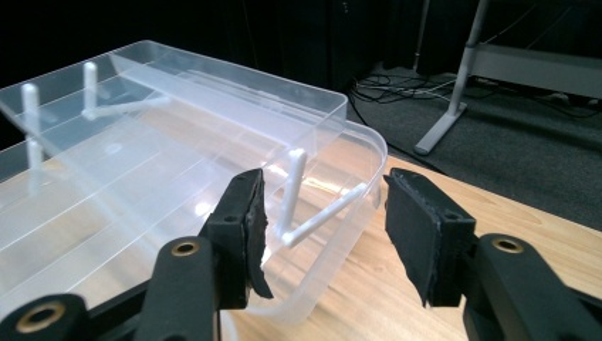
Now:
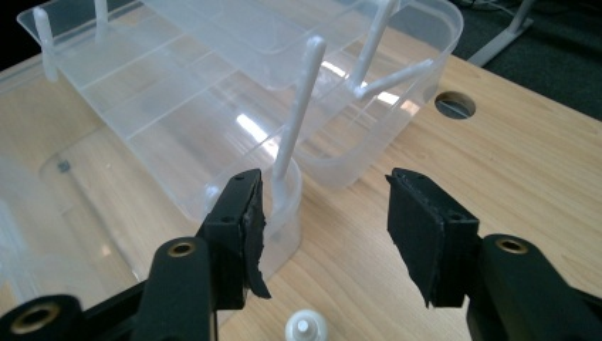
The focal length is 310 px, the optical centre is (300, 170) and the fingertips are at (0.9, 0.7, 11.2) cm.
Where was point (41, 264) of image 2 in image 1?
out of view
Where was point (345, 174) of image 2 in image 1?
[304, 303]
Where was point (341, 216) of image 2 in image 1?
out of view
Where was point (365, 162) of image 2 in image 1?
[323, 284]
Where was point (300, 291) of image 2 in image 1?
out of view
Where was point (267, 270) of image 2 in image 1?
out of view
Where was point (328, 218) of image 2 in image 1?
out of view
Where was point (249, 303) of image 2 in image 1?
out of view
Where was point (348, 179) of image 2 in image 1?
[306, 311]
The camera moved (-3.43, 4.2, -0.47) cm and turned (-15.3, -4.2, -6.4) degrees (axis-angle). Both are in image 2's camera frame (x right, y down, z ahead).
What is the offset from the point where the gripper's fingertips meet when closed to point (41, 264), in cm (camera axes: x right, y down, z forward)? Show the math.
In image 1: out of view, so can't triangulate
Estimated depth ≈ 21.3 cm
Right of the camera ≈ -18.0 cm
Down from the camera ≈ 6.6 cm
Offset = (right, down, depth) − fingertips = (-18.0, 6.6, 21.3) − (0.9, 0.7, 11.2) = (-18.9, 5.9, 10.1) cm
Between the fingers? no
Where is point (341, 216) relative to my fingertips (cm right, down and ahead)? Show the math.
In image 1: out of view, so can't triangulate
Estimated depth ≈ 31.6 cm
Right of the camera = (x − centre x) × depth ÷ focal length = (341 − 300) × 31.6 ÷ 310 = 4.2 cm
Down from the camera = (y − centre y) × depth ÷ focal length = (216 − 170) × 31.6 ÷ 310 = 4.7 cm
Offset = (right, down, depth) − fingertips = (4.2, 4.7, 31.6) − (0.9, 0.7, 11.2) = (3.3, 4.0, 20.4) cm
Between the fingers? no
